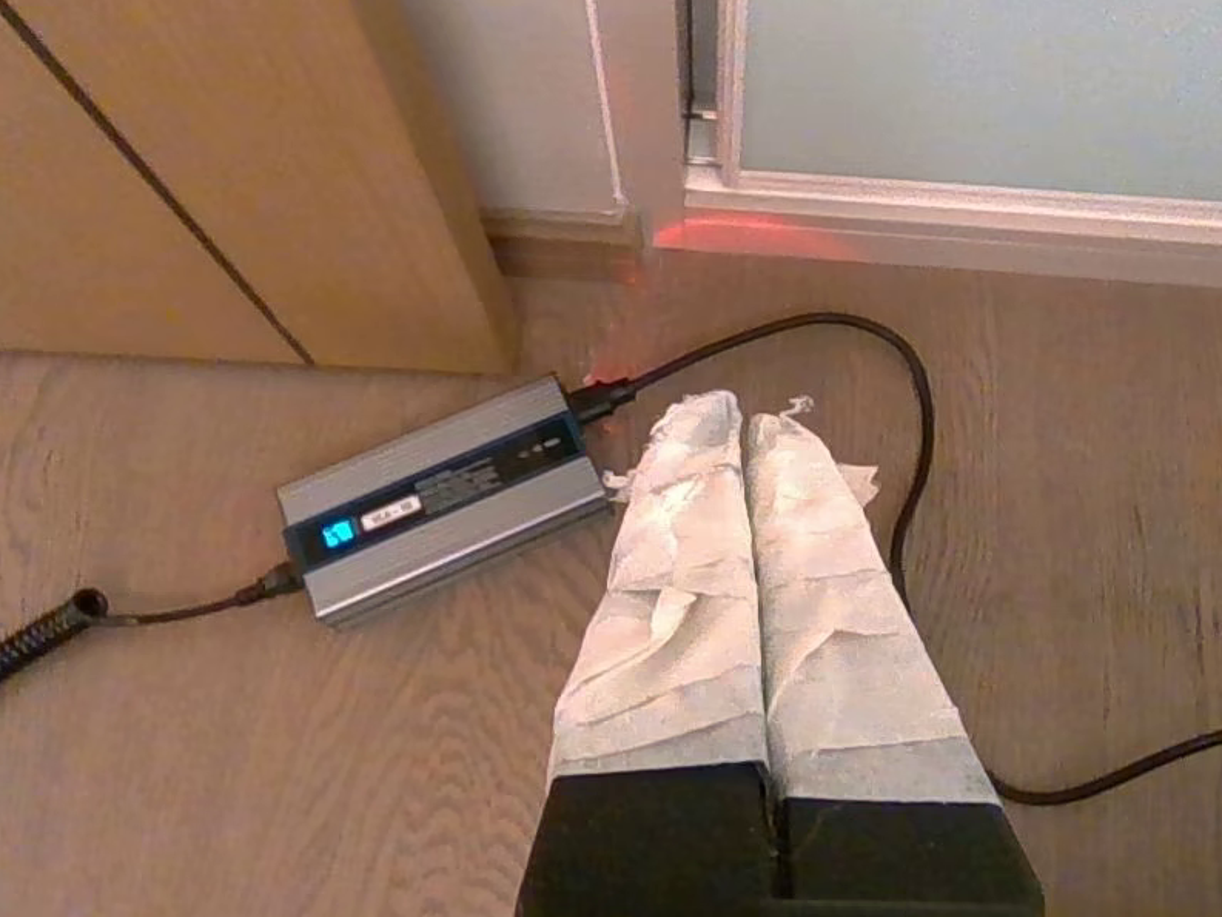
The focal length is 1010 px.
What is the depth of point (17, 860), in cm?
70.9
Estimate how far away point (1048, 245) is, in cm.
78.1
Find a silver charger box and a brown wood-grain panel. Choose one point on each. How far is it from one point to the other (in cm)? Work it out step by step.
Silver charger box: at (441, 501), depth ≈ 71.7 cm
Brown wood-grain panel: at (33, 122), depth ≈ 52.1 cm
Gap across the image ≈ 26.8 cm
Depth gap = 71.7 − 52.1 = 19.6 cm
Straight-line distance = √(gap across the image² + depth gap²) = √(26.8² + 19.6²) = 33.2 cm
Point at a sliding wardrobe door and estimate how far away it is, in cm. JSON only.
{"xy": [1158, 48], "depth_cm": 60.3}
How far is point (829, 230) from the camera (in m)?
0.796
